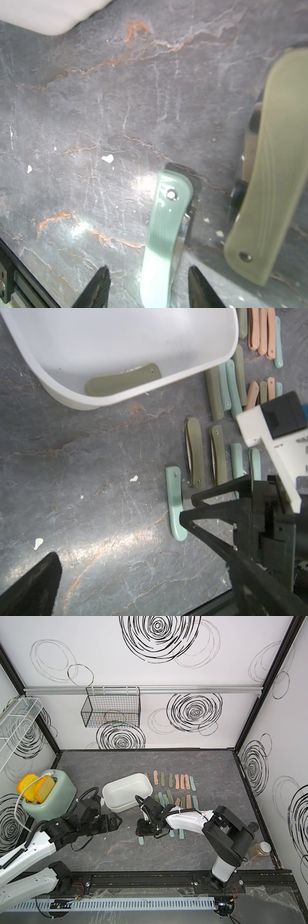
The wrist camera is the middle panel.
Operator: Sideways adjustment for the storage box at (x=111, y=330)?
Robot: Left: 3.7 cm.
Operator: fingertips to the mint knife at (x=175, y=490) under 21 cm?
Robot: Yes.
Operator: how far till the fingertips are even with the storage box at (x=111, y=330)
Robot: 18.9 cm.
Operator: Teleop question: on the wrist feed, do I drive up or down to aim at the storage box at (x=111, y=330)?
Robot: Up.
